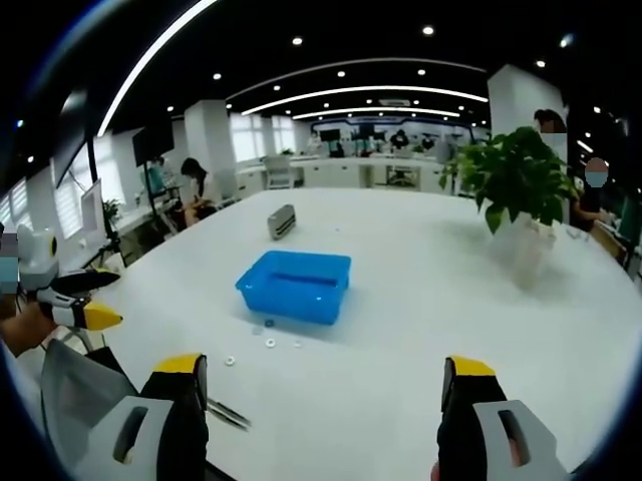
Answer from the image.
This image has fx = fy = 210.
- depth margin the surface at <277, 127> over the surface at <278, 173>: 2.16 m
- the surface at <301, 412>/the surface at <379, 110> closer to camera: The surface at <301, 412>
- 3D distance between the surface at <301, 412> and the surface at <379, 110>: 5.96 m
